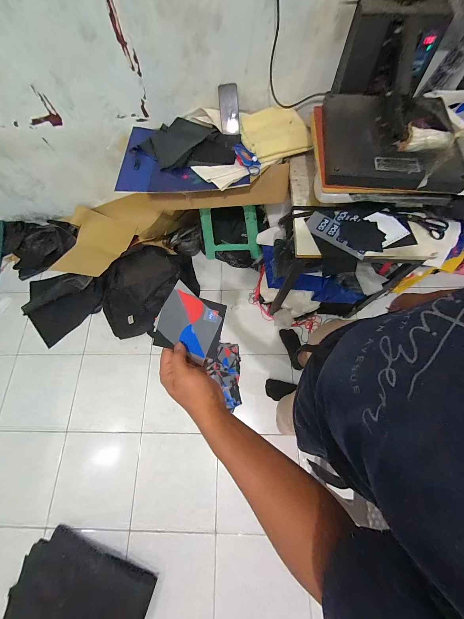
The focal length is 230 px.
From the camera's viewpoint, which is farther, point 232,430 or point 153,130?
point 153,130

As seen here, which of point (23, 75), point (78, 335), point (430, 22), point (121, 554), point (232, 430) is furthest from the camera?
point (78, 335)

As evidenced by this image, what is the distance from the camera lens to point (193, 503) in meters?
1.087

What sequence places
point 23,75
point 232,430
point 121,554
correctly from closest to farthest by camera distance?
point 232,430
point 23,75
point 121,554

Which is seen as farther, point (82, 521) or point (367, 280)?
point (82, 521)

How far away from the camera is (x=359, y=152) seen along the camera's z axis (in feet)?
2.601

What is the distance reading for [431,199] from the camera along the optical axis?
67.9cm

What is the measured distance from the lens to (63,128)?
1.019 metres

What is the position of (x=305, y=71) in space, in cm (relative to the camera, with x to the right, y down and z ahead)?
(31.0, -100.6, 95.9)

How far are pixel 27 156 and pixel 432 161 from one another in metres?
1.697

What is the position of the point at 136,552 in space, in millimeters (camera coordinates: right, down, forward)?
(-432, 1103, 1031)

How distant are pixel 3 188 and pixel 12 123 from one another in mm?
496

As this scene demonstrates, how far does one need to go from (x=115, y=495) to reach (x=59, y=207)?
5.541 feet

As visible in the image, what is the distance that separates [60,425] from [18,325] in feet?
2.141

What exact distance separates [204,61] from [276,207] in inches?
24.97

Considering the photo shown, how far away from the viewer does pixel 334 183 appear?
67.1 centimetres

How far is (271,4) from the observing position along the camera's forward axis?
715 millimetres

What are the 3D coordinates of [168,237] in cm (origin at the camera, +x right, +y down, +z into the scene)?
(-42.3, -47.6, 150.3)

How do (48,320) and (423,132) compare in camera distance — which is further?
(48,320)

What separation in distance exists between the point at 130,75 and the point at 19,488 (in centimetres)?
188.8

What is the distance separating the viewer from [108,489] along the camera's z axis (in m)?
1.136

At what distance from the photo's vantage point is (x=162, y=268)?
4.436ft

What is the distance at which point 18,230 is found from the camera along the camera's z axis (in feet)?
5.030
